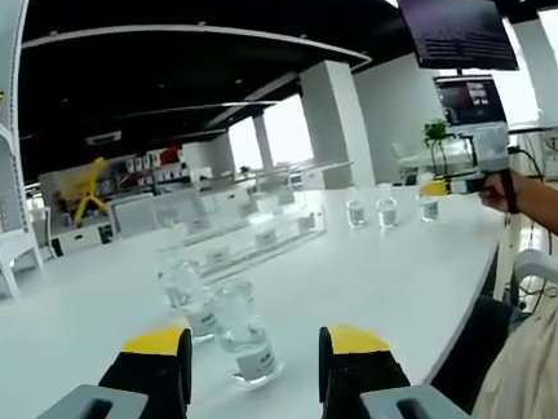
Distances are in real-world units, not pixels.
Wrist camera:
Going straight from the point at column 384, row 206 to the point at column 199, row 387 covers 507 mm.
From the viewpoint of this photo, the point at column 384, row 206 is 576 mm away.
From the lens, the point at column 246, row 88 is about 5033 mm away.
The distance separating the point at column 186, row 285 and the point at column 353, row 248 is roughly 323 mm.
